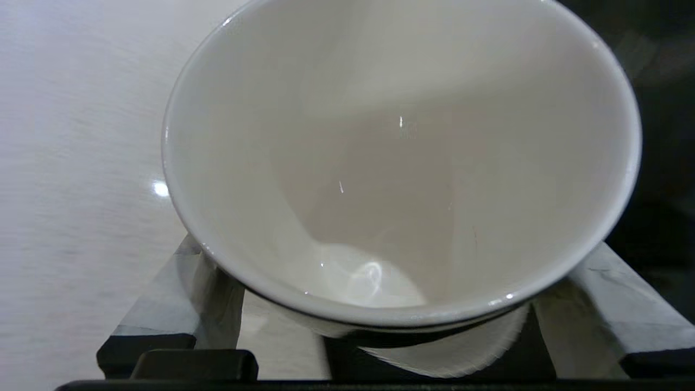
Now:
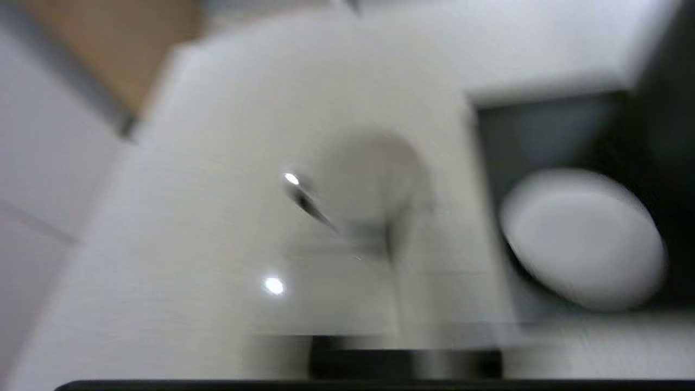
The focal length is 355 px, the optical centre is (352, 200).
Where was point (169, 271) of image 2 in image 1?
out of view
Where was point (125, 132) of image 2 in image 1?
out of view
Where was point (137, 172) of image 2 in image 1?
out of view
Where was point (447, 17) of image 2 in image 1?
out of view
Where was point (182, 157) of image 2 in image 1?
out of view
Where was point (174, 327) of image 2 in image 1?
out of view
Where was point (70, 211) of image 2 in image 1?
out of view
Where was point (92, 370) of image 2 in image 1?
out of view
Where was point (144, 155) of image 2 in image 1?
out of view
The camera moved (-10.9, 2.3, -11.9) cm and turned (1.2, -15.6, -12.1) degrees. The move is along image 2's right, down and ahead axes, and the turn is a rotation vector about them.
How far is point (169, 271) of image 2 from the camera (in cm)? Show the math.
Match in image 1: out of view, so can't triangulate
Estimated depth ~ 39.9 cm
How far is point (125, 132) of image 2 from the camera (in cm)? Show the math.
Match in image 1: out of view, so can't triangulate
Estimated depth ~ 198.9 cm
